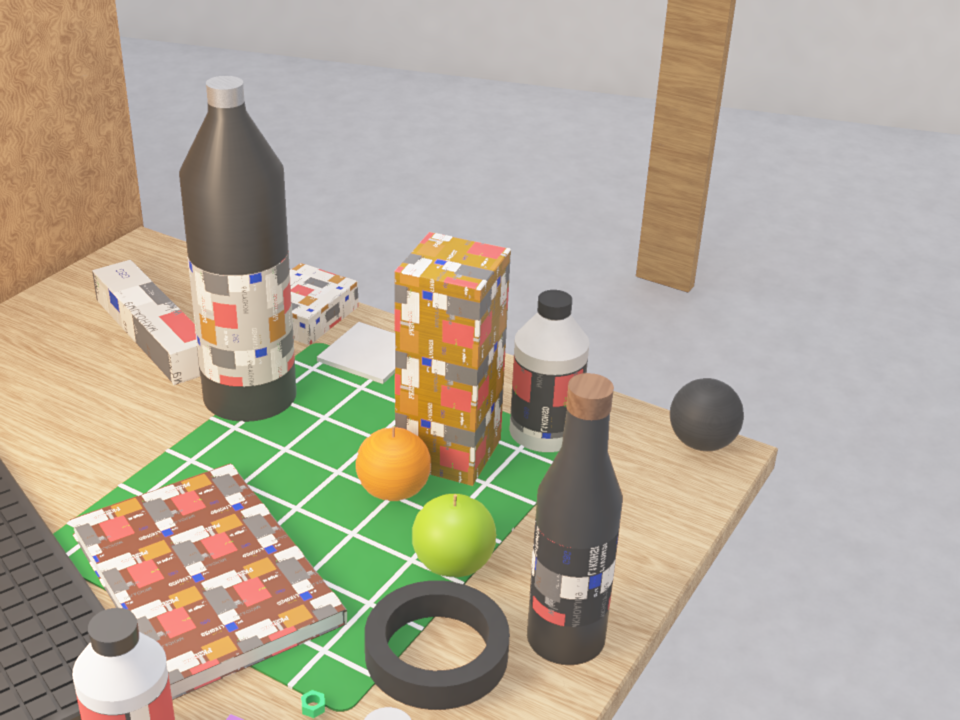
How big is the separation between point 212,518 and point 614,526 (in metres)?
0.35

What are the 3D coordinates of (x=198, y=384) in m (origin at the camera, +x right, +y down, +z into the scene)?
(-0.271, 0.024, 1.225)

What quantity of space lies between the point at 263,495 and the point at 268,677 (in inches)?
8.00

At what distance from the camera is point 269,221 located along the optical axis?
3.530 ft

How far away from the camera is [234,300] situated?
1100mm

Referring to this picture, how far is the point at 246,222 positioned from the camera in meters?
1.06

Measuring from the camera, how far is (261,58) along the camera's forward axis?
14.194 feet

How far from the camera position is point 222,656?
0.91 m

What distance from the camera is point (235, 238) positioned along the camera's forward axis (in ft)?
3.50

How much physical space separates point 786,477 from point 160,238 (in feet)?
4.86

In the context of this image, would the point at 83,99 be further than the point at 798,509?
No

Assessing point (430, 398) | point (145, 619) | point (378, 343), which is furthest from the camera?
point (378, 343)

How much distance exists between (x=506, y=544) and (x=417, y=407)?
0.14m

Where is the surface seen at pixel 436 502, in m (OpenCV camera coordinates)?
(-0.034, 0.112, 0.996)

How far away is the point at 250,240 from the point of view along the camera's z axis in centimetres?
107.3

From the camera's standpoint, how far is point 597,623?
3.039 ft

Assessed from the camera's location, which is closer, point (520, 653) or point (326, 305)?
point (520, 653)
